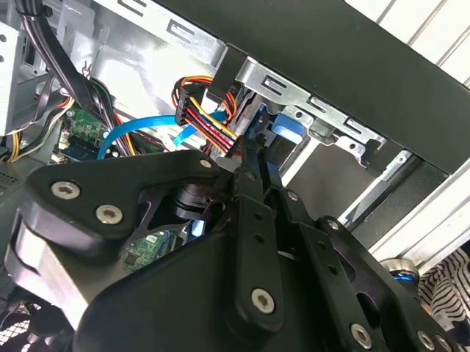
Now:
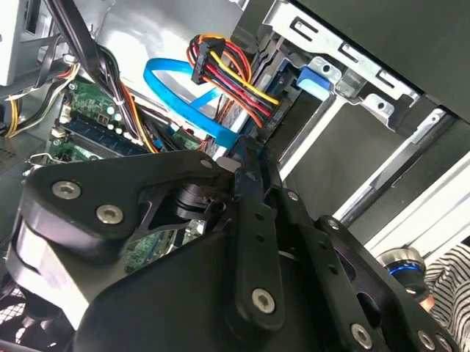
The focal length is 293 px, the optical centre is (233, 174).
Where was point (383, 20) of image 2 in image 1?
[345, 78]
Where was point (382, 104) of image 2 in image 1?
[353, 145]
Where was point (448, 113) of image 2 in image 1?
[413, 154]
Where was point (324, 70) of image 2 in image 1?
[297, 116]
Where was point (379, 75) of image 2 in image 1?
[346, 122]
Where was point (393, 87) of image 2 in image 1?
[361, 133]
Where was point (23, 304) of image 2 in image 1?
[28, 321]
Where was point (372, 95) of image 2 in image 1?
[344, 137]
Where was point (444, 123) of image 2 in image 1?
[411, 164]
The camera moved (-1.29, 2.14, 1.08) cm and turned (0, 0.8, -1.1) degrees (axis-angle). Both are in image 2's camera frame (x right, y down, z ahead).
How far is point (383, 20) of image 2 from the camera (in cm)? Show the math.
Match in image 1: (345, 78)
Lens distortion: small
Corrected for the turn = (345, 78) rotated by (0, -0.8, 1.1) degrees = (342, 81)
Parallax in y = 81 − 20 = 61 px
Pixels from centre = 81 − 174 = -93 px
Depth = (focal length × move down − pixels from centre × move ahead) ÷ parallax = (293 × 2.14 − (-93) × 1.08) ÷ 61 = (627.02 − (-100.44)) ÷ 61 = 727.46 ÷ 61 = 11.9 cm
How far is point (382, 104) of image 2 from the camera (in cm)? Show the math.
Match in image 1: (353, 145)
Lens distortion: small
Corrected for the turn = (353, 145) rotated by (0, -0.8, 1.1) degrees = (349, 147)
Parallax in y = 147 − 104 = 43 px
Pixels from centre = 147 − 174 = -27 px
Depth = (focal length × move down − pixels from centre × move ahead) ÷ parallax = (293 × 2.14 − (-27) × 1.08) ÷ 43 = (627.02 − (-29.16)) ÷ 43 = 656.18 ÷ 43 = 15.3 cm
